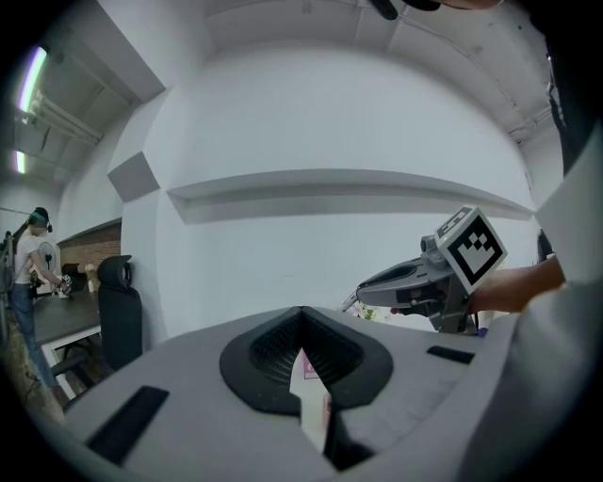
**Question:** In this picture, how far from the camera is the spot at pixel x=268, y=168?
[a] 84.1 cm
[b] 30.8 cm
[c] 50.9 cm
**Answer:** [c]

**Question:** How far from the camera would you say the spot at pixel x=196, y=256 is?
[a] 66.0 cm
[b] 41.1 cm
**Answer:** [a]

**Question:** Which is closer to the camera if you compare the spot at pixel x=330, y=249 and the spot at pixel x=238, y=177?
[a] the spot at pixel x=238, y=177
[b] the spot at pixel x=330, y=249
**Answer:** [a]

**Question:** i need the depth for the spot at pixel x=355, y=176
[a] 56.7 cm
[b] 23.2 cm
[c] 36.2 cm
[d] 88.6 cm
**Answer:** [a]

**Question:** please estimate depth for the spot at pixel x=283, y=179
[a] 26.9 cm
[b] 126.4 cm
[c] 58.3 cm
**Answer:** [c]

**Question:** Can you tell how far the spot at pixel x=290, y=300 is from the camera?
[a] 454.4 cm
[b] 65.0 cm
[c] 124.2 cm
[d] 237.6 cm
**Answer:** [b]

